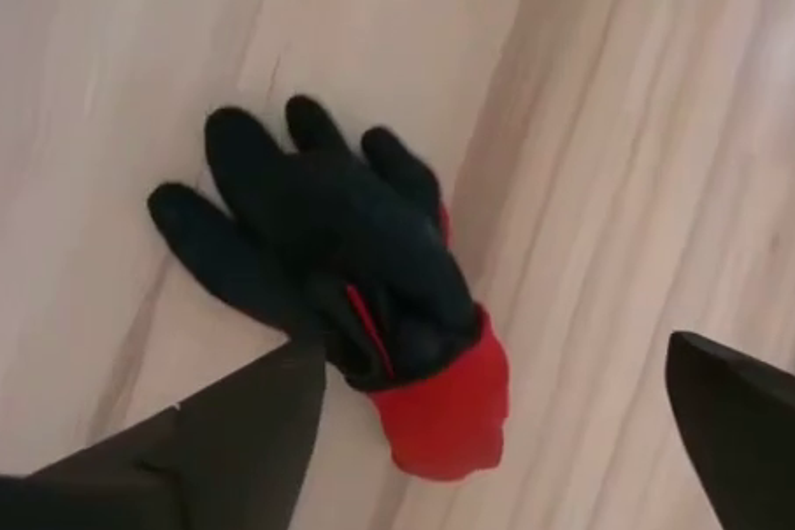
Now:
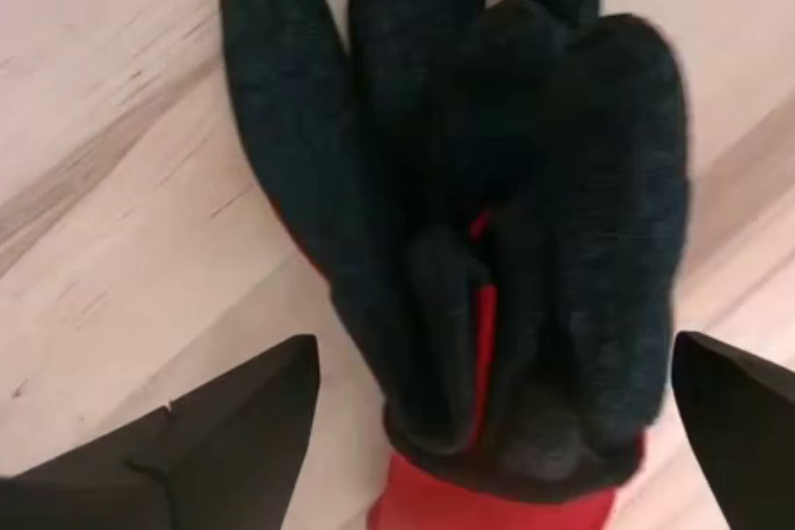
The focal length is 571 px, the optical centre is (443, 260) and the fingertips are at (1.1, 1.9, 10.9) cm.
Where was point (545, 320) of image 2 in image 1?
[385, 286]
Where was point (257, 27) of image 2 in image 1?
[180, 228]
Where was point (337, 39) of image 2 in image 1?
[222, 214]
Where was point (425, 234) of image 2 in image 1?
[310, 280]
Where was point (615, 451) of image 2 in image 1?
[460, 329]
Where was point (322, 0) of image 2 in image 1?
[203, 200]
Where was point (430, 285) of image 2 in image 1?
[324, 301]
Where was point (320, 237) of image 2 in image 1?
[266, 310]
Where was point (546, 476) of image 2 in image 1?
[427, 359]
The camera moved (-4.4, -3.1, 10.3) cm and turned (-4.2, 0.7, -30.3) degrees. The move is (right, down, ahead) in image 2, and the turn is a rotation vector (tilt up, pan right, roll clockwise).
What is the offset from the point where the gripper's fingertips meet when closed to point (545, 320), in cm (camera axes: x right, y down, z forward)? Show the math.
Same point in image 1: (385, 286)
Lens distortion: small
With the camera's turn undone = (385, 286) rotated by (4.2, -0.7, 30.3) degrees = (384, 211)
Parallax in x = 384 - 545 = -161 px
Pixels from centre = 384 - 443 = -59 px
Depth = (focal length * move right - pixels from centre * move ahead) / parallax = (571 * (-4.4) - (-59) * 10.3) / (-161) = (-2512.4 - (-607.7)) / (-161) = -1904.7 / (-161) = 11.8 cm
Right of the camera = (x - centre x) * depth / focal length = (545 - 443) * 11.8 / 571 = 2.1 cm
Down from the camera = (y - centre y) * depth / focal length = (320 - 260) * 11.8 / 571 = 1.2 cm
Offset = (right, down, depth) - fingertips = (2.1, 1.2, 11.8) - (1.1, 1.9, 10.9) = (1.0, -0.7, 0.9) cm
Would the fingertips close on that exact spot? maybe
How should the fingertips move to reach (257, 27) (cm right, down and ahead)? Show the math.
Same point in image 1: (180, 228)
Lens distortion: small
With the camera's turn undone = (180, 228) rotated by (4.2, -0.7, 30.3) degrees = (232, 54)
Parallax in y = 54 - 27 = 27 px
Pixels from centre = 54 - 260 = -206 px
Depth = (focal length * move down - pixels from centre * move ahead) / parallax = (571 * (-3.1) - (-206) * 10.3) / 27 = (-1770.1 - (-2121.8)) / 27 = 351.7 / 27 = 13.0 cm
Right of the camera = (x - centre x) * depth / focal length = (257 - 443) * 13.0 / 571 = -4.2 cm
Down from the camera = (y - centre y) * depth / focal length = (27 - 260) * 13.0 / 571 = -5.3 cm
Offset = (right, down, depth) - fingertips = (-4.2, -5.3, 13.0) - (1.1, 1.9, 10.9) = (-5.3, -7.2, 2.1) cm
Would the fingertips close on that exact spot? no
